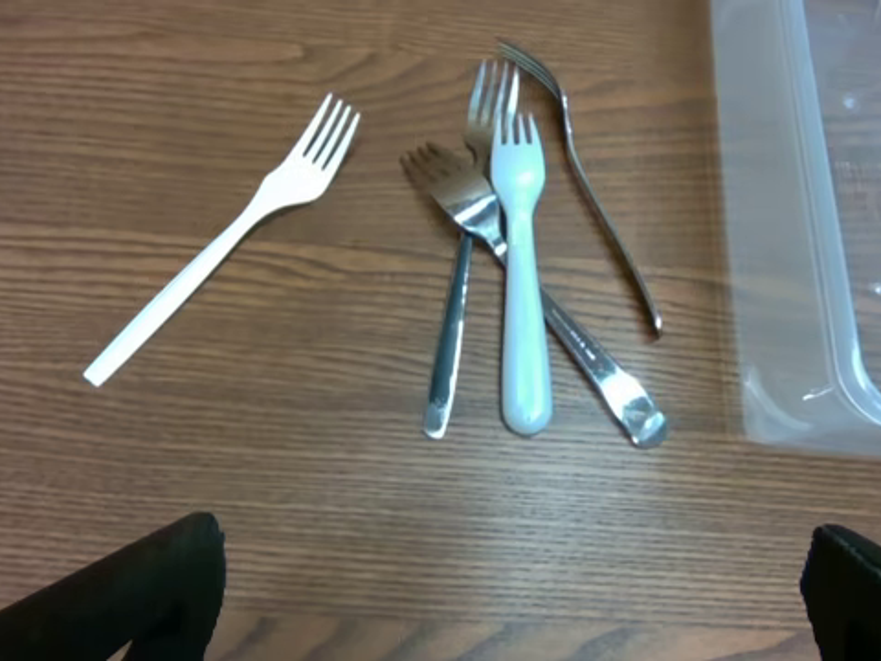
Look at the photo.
(1) Does a push to the left in the image carry the white plastic fork at (223, 239) toward or away from the pale plastic fork at (520, 276)?
Solution: away from
(2) For the white plastic fork at (223, 239) to have a larger x coordinate than the pale plastic fork at (520, 276), which way must the x-axis increase across the image: right or left?
Solution: left
